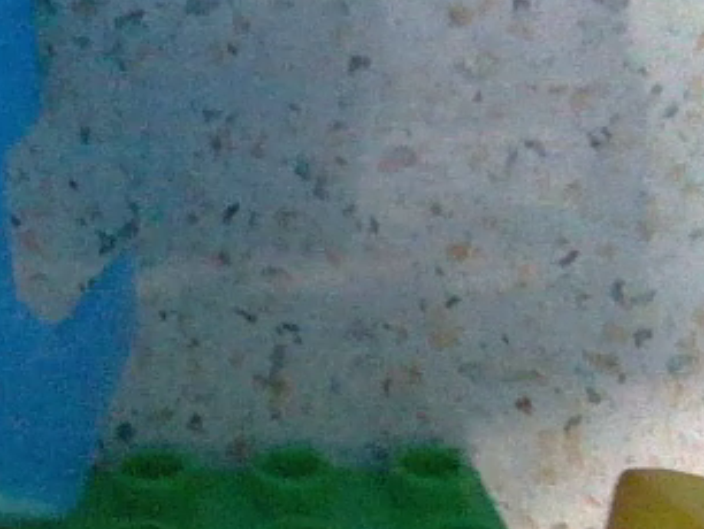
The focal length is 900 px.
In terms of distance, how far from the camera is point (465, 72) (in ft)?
0.348

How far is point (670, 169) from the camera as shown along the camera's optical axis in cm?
11.2

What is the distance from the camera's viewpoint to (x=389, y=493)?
0.356 ft

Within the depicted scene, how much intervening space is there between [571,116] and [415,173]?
0.064ft

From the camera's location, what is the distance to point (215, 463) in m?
0.115

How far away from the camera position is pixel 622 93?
4.28 inches

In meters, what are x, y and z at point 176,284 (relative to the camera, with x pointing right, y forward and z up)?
(-0.021, 0.108, -0.002)

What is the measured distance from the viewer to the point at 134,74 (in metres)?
0.102

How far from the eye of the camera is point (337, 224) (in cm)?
10.9

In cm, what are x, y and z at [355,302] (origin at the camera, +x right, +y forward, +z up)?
(0.0, 11.1, -0.4)

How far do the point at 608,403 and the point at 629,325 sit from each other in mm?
10

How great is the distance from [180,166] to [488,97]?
3.7cm

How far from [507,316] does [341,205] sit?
0.025 metres

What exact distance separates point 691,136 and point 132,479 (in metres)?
0.077

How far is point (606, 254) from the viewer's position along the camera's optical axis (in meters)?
0.113

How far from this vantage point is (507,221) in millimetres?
111

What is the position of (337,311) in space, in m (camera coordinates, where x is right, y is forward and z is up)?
(-0.002, 0.111, -0.006)

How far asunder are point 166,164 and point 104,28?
1.7cm
